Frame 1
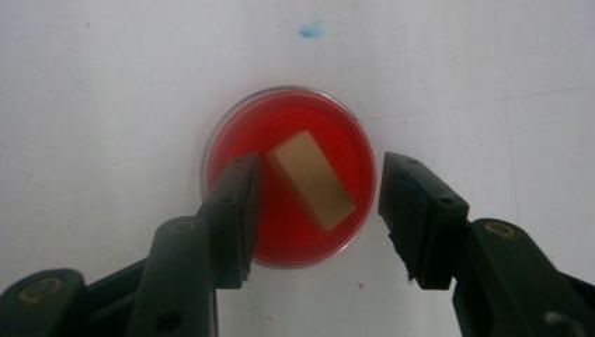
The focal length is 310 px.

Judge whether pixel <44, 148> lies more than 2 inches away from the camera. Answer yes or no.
Yes.
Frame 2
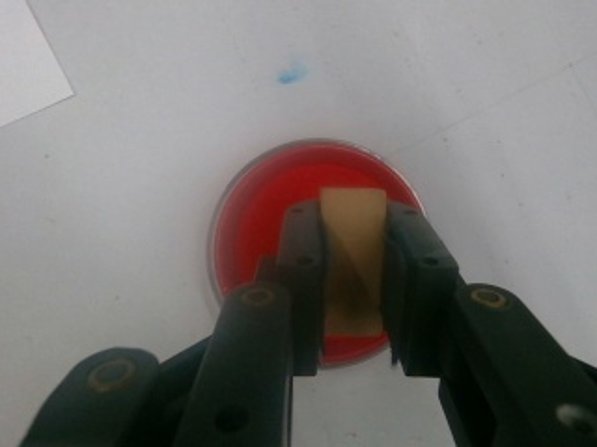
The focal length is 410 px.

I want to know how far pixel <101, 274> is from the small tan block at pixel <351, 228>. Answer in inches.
That's roughly 3.8 inches.
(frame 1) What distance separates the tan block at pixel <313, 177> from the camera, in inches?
About 4.4 inches.
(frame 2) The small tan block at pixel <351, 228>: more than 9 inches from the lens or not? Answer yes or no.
No.
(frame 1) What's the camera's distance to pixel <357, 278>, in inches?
Its depth is about 6.3 inches.
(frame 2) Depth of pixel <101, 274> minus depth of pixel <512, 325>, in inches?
3.2 inches farther.
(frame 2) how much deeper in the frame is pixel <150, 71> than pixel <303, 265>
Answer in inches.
My estimate is 3.0 inches.
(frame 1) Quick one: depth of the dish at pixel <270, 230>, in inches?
5.2 inches or so.
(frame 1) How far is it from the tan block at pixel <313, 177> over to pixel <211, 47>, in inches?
Roughly 3.0 inches.
